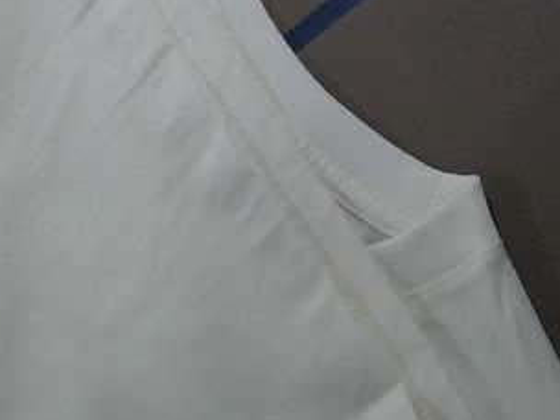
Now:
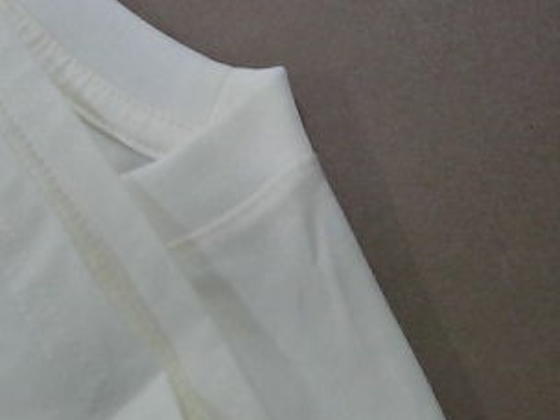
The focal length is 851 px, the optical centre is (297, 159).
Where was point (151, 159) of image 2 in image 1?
[388, 236]
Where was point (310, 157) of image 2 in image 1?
[498, 243]
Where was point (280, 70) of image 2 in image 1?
[477, 178]
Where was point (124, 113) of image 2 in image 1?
[368, 201]
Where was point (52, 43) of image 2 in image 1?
[317, 149]
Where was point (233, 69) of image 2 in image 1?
[444, 173]
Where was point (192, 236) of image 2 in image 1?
[417, 291]
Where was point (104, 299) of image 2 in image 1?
[360, 330]
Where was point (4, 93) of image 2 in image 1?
[287, 185]
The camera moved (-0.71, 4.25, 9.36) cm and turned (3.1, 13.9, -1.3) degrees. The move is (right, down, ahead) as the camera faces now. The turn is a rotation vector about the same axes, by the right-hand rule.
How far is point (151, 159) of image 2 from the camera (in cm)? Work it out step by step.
Match in image 1: (388, 236)
Lens distortion: small
Corrected for the turn = (388, 236) rotated by (-3.1, -13.9, 1.3) degrees = (178, 283)
Disparity in y = 283 − 159 = 124 px
Pixels from centre = 283 − 159 = 124 px
Depth = (focal length × move down − pixels from centre × move ahead) ÷ disparity = (851 × 4.25 − 124 × 9.36) ÷ 124 = (3616.75 − 1160.64) ÷ 124 = 2456.11 ÷ 124 = 19.8 cm
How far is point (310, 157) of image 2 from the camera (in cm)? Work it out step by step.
Match in image 1: (498, 243)
Lens distortion: small
Corrected for the turn = (498, 243) rotated by (-3.1, -13.9, 1.3) degrees = (286, 289)
Disparity in y = 289 − 157 = 132 px
Pixels from centre = 289 − 159 = 130 px
Depth = (focal length × move down − pixels from centre × move ahead) ÷ disparity = (851 × 4.25 − 130 × 9.36) ÷ 132 = (3616.75 − 1216.8) ÷ 132 = 2399.95 ÷ 132 = 18.2 cm
